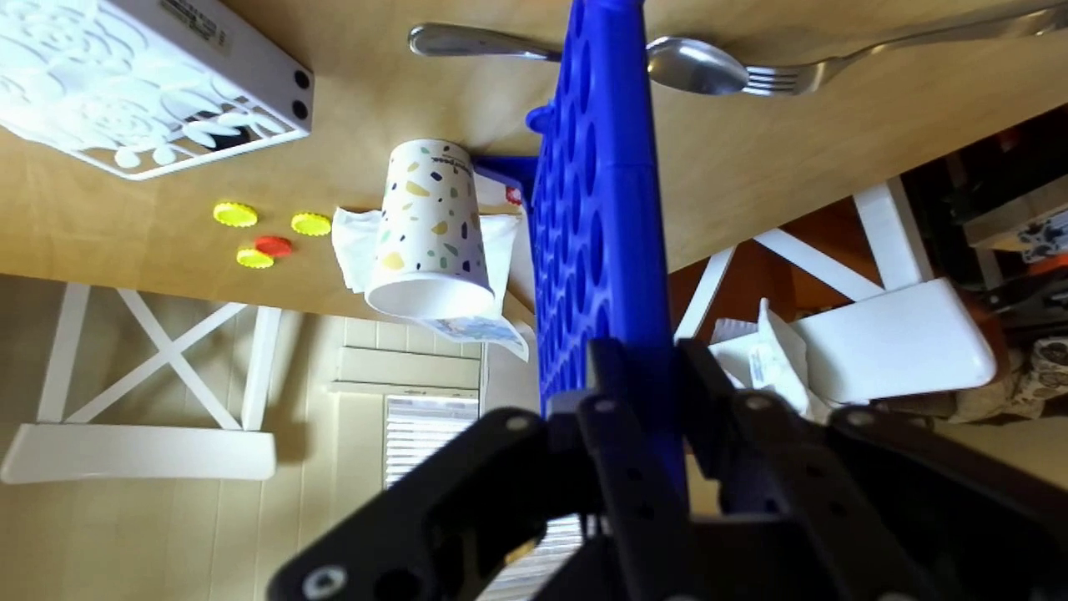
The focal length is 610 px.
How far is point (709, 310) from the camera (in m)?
0.779
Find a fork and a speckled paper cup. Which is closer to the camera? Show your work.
Fork: pixel (791, 80), depth ≈ 35.9 cm
Speckled paper cup: pixel (428, 285), depth ≈ 43.4 cm
Compare the depths: 35.9 < 43.4
Closer: fork
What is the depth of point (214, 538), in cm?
130.5
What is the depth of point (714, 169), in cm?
48.4
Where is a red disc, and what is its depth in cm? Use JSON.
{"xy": [276, 247], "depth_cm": 57.8}
